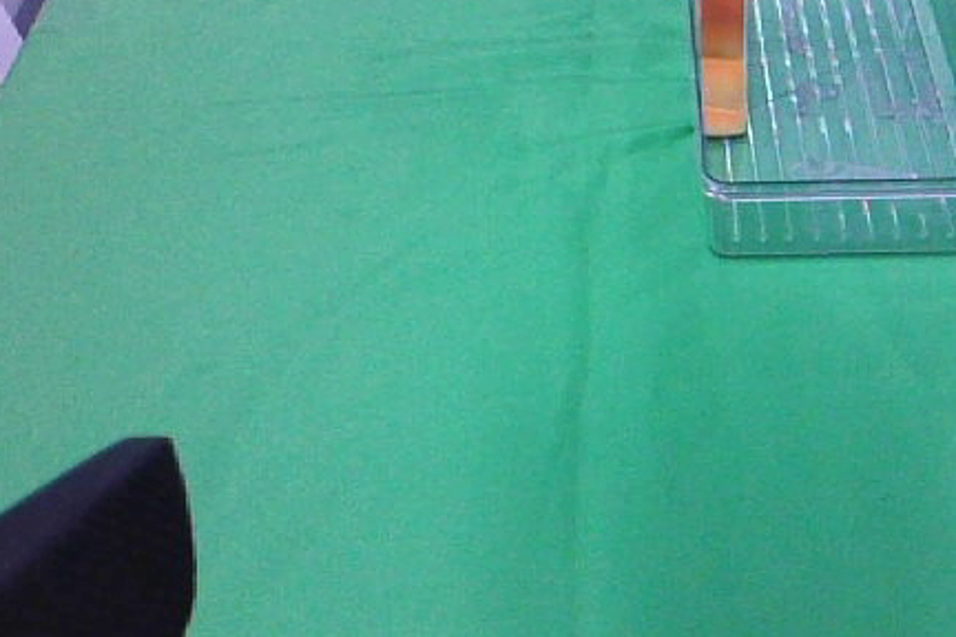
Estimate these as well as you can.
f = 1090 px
Work out how far the green cloth seen at 583,505 is from the camera's viewpoint. (Unit: centimeters) No need to be exact. Spell it out. -> Thirty-eight centimetres
distance left right from fingers to the green cloth seen at 583,505? (Unit: centimeters) No need to be exact. Spell it out. -> Left: one centimetre
